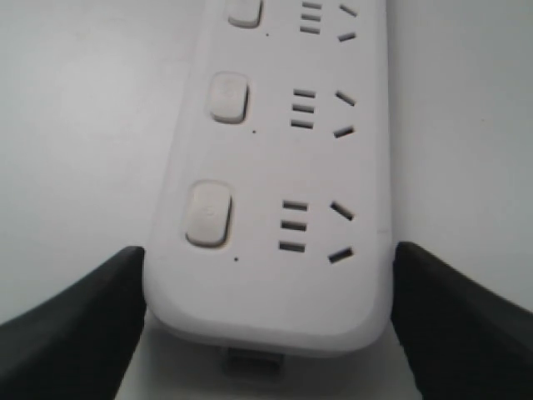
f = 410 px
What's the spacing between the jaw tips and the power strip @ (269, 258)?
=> 13 millimetres
